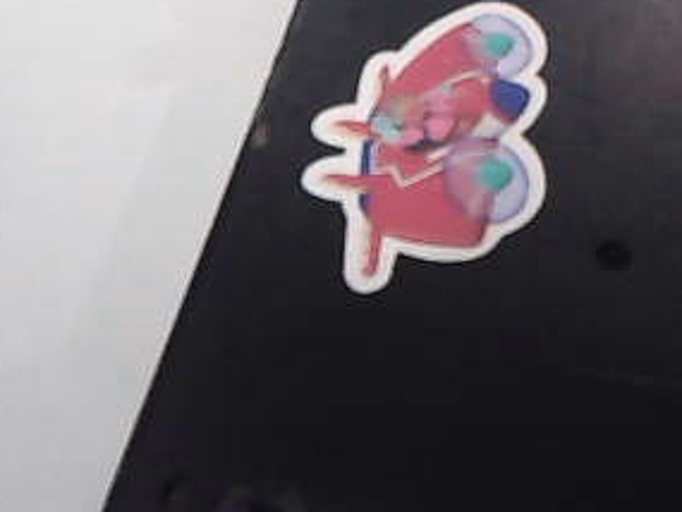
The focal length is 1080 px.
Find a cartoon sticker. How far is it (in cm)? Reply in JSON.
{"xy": [434, 175], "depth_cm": 14.9}
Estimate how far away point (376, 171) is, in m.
0.151
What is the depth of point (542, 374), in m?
0.129
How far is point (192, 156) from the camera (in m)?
0.188
